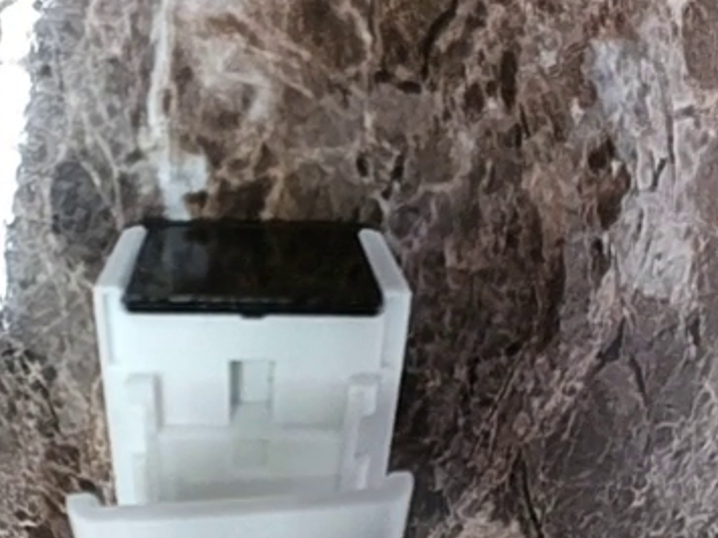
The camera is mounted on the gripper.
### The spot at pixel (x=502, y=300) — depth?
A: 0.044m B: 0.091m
B

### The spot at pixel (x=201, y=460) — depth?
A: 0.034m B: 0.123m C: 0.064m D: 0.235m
C

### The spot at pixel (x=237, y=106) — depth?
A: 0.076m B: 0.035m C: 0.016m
A

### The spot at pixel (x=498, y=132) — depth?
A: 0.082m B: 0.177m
A

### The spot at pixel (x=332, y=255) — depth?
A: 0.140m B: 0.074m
B

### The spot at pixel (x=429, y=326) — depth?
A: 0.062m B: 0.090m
B

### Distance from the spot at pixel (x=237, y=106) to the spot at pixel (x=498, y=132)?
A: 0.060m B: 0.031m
B

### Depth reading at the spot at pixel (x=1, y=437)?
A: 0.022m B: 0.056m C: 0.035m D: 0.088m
D

